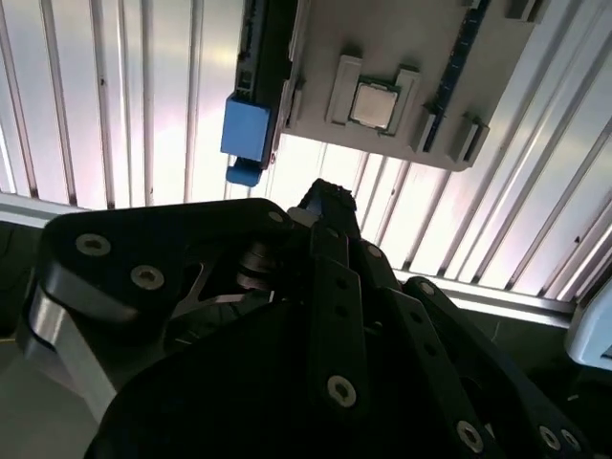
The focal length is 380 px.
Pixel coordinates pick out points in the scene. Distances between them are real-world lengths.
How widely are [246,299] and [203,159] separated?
282 mm

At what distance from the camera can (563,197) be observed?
1.190 feet

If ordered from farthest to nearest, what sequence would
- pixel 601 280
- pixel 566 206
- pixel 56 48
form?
1. pixel 601 280
2. pixel 566 206
3. pixel 56 48

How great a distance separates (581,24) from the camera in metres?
0.287

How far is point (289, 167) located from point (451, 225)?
0.574 feet

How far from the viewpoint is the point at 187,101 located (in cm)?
33.4

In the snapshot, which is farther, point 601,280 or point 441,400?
point 601,280

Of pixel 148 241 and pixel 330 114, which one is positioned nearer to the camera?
pixel 148 241

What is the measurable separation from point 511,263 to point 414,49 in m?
0.251

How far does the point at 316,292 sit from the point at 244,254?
0.097 ft

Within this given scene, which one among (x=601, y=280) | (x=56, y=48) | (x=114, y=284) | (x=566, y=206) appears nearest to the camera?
(x=114, y=284)

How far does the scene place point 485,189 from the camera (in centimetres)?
36.3

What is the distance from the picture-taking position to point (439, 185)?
1.194 ft

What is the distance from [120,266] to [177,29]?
29.4 cm

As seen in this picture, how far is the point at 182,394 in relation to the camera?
5.9 centimetres

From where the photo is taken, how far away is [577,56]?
299mm

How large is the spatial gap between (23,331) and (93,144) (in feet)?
1.083

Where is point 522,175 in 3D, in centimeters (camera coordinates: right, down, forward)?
(20.5, -4.9, 35.3)

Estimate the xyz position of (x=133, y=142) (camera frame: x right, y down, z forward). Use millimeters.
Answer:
(-161, -81, 357)

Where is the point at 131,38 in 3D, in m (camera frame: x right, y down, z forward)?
(-0.142, -0.155, 0.309)

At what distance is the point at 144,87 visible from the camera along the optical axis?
1.081 ft

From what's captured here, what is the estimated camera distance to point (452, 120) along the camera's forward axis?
0.320m

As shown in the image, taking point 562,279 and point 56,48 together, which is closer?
point 56,48
